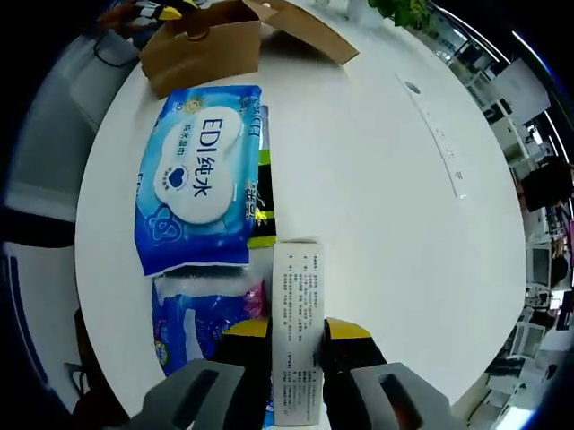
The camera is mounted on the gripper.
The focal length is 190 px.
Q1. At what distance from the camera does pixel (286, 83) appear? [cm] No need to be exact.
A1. 20 cm.

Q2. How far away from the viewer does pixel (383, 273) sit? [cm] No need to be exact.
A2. 18 cm.

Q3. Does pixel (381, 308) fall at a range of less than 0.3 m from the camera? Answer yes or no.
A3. Yes.

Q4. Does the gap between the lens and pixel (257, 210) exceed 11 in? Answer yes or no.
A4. No.

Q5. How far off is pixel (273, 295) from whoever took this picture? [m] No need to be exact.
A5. 0.10 m.

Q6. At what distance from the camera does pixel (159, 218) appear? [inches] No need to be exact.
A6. 5 in.

